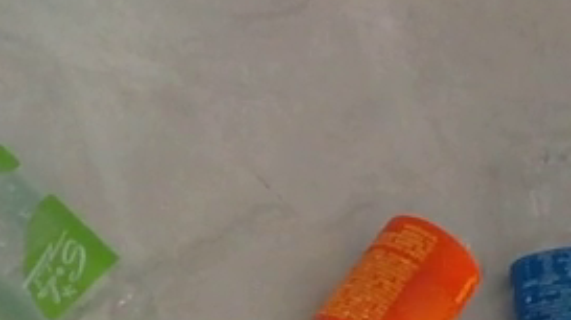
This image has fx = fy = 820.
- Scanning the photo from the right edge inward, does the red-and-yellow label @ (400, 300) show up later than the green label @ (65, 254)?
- No.
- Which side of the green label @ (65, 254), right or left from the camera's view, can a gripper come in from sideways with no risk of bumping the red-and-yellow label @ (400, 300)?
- Left.
